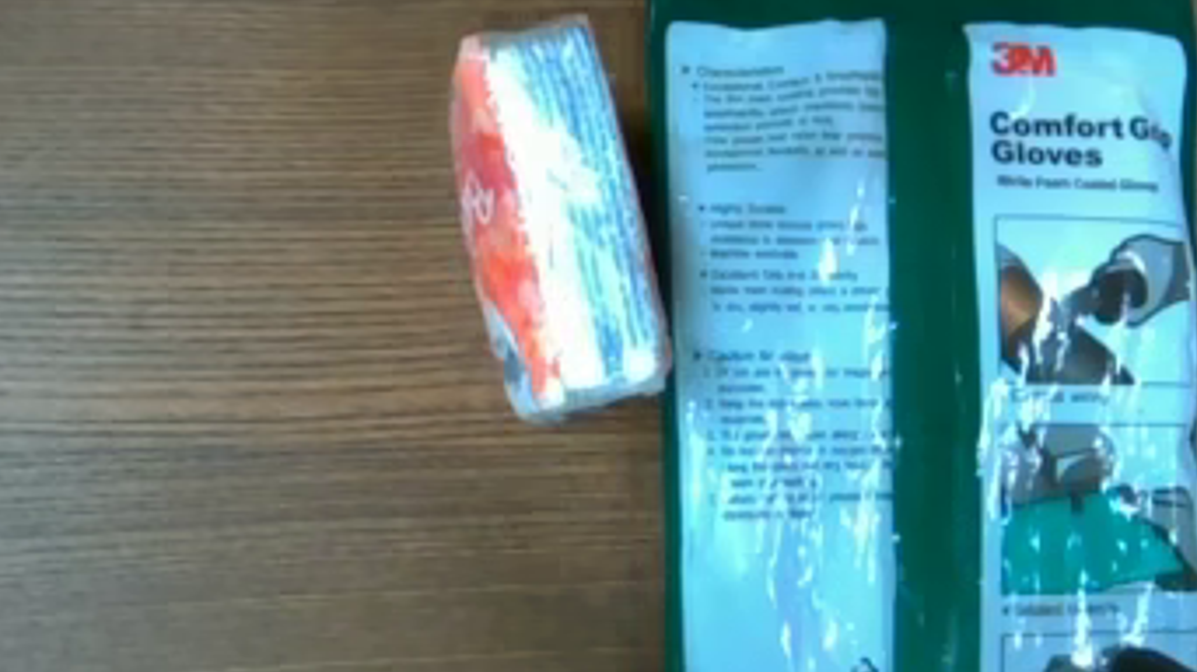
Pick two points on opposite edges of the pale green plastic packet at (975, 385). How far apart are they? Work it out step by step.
Physical span ≈ 12.3 cm
Endpoints: (674, 396), (1195, 377)
Apparent span = √((1195 - 674)² + (396 - 377)²) = 521 px
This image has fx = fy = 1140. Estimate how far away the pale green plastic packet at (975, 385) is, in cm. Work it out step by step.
Distance from the camera = focal length · physical span / apparent span = 1140 · 12.3 / 521 = 26.9 cm
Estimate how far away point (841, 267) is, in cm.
25.5
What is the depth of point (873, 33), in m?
0.266
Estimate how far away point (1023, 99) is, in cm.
26.4
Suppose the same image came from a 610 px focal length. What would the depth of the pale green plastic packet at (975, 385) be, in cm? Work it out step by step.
Distance from the camera = focal length · physical span / apparent span = 610 · 12.3 / 521 = 14.4 cm
